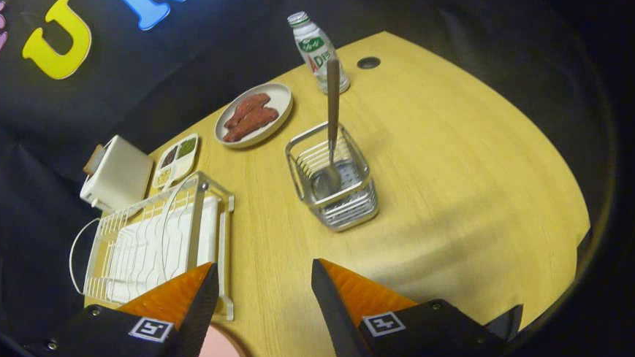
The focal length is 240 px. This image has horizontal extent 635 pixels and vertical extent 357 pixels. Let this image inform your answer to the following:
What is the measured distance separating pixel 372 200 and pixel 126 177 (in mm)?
588

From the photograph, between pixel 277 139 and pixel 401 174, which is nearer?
pixel 401 174

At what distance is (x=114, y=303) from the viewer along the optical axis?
316 millimetres

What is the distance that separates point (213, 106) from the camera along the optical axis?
0.649m

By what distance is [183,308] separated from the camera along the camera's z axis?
0.258ft

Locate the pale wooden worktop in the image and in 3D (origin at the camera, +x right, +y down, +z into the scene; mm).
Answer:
(448, 190), at (167, 19, 270)

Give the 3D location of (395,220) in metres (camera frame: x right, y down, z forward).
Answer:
(0.095, 0.056, 0.274)

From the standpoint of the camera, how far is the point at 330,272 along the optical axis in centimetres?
12.8

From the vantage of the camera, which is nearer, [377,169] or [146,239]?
[377,169]

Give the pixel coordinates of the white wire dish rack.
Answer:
[156,242]

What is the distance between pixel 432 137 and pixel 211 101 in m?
0.607

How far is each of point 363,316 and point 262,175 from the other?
35.8cm

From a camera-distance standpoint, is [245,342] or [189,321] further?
[245,342]

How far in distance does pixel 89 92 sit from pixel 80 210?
0.644 m

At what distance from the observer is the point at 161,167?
0.555m

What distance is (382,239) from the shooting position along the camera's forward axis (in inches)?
10.46

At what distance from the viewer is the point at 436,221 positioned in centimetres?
25.2

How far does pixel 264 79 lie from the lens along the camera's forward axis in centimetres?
63.0

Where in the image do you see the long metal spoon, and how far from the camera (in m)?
(332, 118), 0.265 m

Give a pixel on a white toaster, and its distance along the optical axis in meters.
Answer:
(118, 173), 0.450 meters

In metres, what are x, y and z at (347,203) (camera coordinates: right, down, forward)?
(0.035, 0.032, 0.270)

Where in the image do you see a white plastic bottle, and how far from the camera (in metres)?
(318, 49), 0.363 metres

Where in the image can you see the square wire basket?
[335, 181]
